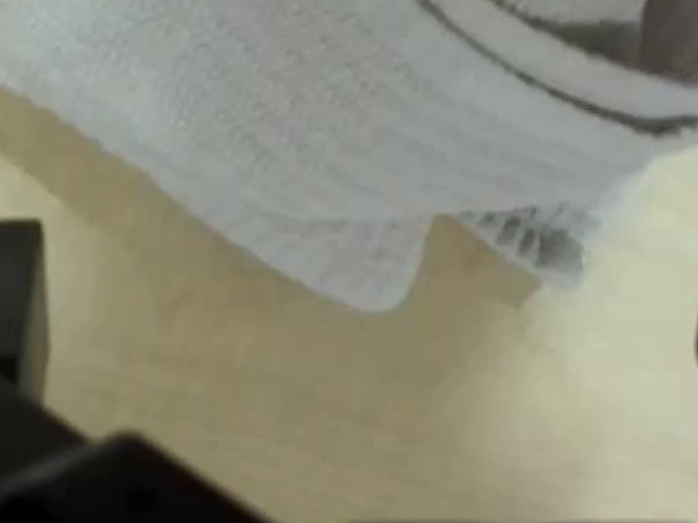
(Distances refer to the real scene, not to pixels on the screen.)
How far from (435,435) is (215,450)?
64mm

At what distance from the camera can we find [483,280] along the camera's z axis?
329mm

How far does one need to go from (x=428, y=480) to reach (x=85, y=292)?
0.11 m

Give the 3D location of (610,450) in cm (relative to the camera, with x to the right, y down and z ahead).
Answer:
(7.1, 5.2, 36.5)

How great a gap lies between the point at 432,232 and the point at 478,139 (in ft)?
0.31

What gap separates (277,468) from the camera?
31.0 centimetres

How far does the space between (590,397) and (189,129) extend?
166 mm

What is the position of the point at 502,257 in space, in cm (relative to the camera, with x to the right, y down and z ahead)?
(3.9, -0.2, 33.0)

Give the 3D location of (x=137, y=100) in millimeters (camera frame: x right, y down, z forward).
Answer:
(-41, -31, 235)

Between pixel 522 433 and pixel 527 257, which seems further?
pixel 522 433

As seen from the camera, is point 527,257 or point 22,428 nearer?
point 22,428

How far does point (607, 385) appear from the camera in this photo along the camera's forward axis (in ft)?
1.18

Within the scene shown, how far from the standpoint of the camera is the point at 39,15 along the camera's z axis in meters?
0.23

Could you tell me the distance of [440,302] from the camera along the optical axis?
0.32 meters

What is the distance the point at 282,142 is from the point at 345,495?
121mm

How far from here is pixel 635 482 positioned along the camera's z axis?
0.37m

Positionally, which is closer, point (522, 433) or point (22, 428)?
point (22, 428)

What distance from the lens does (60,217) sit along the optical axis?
0.872ft

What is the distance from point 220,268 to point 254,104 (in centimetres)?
6.9

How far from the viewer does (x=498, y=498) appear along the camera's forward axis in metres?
0.35

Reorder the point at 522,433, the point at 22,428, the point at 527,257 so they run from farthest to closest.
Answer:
the point at 522,433 → the point at 527,257 → the point at 22,428

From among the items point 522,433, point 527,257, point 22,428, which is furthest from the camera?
point 522,433

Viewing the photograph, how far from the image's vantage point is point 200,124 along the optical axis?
235 mm
